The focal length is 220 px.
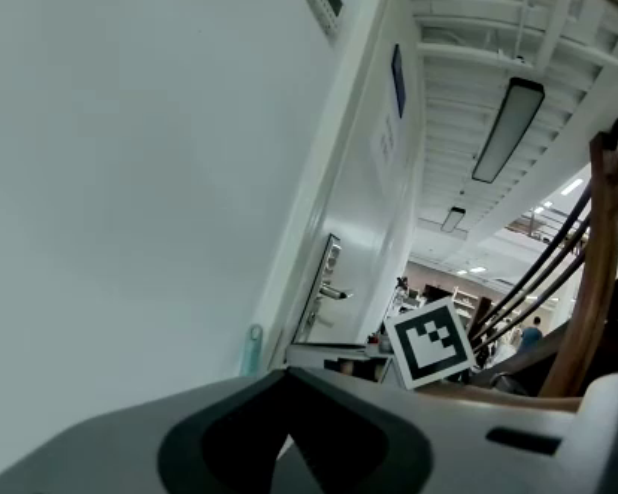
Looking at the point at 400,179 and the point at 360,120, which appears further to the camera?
the point at 400,179

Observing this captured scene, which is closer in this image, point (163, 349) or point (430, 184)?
point (163, 349)

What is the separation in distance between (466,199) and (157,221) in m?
3.00

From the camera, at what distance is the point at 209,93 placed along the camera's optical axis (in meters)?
0.17

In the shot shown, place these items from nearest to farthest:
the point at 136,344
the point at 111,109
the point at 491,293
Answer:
1. the point at 111,109
2. the point at 136,344
3. the point at 491,293

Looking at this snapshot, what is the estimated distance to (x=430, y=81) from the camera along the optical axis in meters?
1.21

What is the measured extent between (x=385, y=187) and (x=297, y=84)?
662 mm

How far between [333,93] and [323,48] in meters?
0.07

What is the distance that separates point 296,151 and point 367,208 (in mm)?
455

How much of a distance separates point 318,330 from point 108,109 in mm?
665

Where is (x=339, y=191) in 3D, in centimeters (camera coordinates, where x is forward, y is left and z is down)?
(48.2, -6.7, -12.0)

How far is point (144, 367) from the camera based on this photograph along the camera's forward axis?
180 millimetres

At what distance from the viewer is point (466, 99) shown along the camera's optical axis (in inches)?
48.05

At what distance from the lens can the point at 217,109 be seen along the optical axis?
185 millimetres

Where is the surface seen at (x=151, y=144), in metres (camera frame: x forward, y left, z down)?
(0.144, 0.121, -0.083)

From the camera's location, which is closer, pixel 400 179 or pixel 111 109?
pixel 111 109

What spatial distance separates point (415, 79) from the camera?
2.954ft

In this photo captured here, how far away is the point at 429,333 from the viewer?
0.588ft

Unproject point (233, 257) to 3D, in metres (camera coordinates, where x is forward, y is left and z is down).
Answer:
(0.265, 0.092, 0.013)

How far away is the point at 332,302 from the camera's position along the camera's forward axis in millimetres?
673

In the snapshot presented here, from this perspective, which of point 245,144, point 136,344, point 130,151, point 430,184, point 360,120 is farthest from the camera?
point 430,184

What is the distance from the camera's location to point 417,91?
987mm

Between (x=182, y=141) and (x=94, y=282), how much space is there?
5.41 inches
